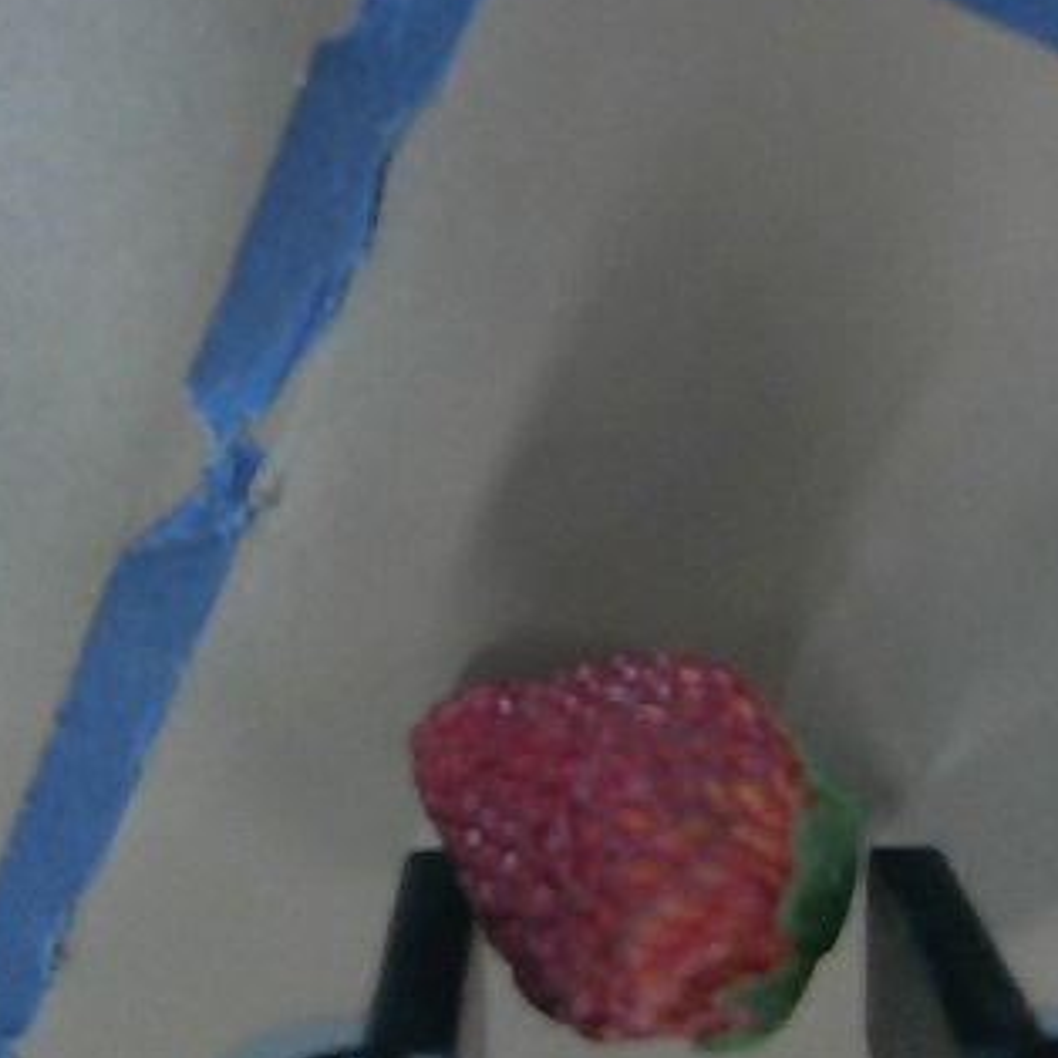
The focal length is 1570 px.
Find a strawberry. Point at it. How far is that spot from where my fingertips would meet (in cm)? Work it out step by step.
Where the fingertips would meet: pixel (673, 946), depth ≈ 16.0 cm
Strawberry: pixel (641, 833), depth ≈ 12.0 cm
Ahead = object depth - fingertip depth = 12.0 - 16.0 = -4.0 cm
Right of the fingertips ≈ -0.6 cm
Down from the fingertips ≈ -2.3 cm
Straight-line distance = √(ahead² + right² + down²) = √((-4.0)² + (-0.6)² + (-2.3)²) = 4.7 cm
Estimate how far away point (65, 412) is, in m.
0.134
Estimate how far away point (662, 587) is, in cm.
13.9
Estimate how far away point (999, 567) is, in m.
0.136
